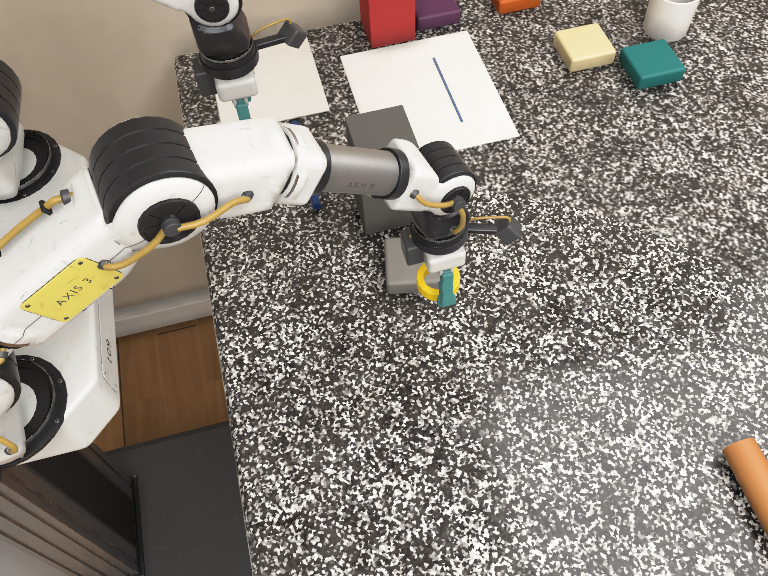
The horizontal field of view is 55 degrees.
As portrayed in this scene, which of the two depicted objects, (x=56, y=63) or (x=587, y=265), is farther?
(x=56, y=63)

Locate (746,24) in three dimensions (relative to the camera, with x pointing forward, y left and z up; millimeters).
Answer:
(1437, -712, 517)

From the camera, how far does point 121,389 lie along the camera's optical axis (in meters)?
2.123

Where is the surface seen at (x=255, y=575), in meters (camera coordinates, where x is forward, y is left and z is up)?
(0.919, 0.161, -0.361)

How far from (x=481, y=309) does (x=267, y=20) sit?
31.29 inches

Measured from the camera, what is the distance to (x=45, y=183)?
0.941m

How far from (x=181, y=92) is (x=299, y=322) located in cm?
57.3

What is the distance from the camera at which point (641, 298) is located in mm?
1110

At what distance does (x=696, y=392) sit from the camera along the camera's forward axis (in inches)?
40.33

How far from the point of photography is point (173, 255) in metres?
2.028

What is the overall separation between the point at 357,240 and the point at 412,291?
0.449ft

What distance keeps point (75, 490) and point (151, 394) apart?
0.776 metres

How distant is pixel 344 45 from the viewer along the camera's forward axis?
1448mm

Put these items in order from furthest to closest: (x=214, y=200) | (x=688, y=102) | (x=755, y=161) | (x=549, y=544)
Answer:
(x=688, y=102) → (x=755, y=161) → (x=549, y=544) → (x=214, y=200)

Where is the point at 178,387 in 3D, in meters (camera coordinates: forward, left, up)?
(2.120, 0.595, -0.288)

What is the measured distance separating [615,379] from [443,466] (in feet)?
0.913

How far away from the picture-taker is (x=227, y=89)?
2.836 feet

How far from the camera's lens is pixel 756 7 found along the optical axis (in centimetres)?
146.3

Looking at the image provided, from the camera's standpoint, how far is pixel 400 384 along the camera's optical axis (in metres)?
1.048

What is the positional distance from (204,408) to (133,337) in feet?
1.121

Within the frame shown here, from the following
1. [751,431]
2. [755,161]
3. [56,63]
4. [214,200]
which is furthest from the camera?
[56,63]

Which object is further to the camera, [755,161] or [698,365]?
[755,161]

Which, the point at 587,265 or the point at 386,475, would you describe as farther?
the point at 587,265
